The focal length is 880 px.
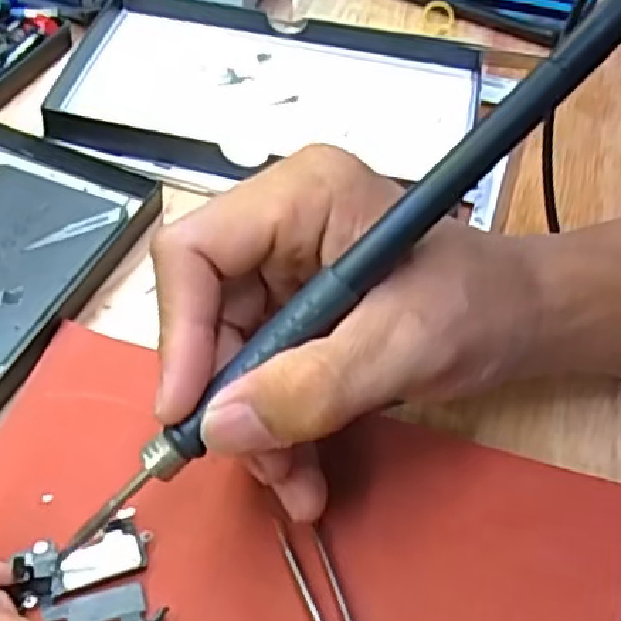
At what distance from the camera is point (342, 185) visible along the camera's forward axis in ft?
0.766

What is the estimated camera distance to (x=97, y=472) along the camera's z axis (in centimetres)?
26.9

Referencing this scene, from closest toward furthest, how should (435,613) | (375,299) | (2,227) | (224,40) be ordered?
(375,299)
(435,613)
(2,227)
(224,40)

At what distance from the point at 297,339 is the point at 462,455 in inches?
3.31

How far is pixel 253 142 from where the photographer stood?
0.456 metres

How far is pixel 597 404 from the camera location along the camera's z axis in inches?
12.18

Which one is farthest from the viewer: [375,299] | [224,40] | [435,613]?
[224,40]

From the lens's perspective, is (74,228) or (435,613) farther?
(74,228)

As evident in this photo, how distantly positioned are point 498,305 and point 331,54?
0.707 feet

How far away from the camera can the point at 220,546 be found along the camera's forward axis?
0.839ft

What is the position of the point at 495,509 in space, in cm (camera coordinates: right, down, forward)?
(5.5, 6.0, 27.1)

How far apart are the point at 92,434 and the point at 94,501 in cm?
2.4

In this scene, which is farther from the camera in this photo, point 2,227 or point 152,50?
point 152,50

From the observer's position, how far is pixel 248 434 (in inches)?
8.79

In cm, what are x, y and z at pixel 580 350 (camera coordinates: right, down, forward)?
(8.2, 1.2, 27.6)

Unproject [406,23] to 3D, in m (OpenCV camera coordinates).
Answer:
(0.049, -0.148, 0.453)

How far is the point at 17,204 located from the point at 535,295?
0.202m

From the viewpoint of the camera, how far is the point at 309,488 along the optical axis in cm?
24.9

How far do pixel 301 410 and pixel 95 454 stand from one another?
3.62 inches

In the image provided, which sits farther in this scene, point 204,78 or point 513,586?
point 204,78

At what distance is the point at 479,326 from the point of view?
237mm

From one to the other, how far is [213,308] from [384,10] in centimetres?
28.7

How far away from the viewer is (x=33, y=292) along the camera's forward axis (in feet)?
1.027
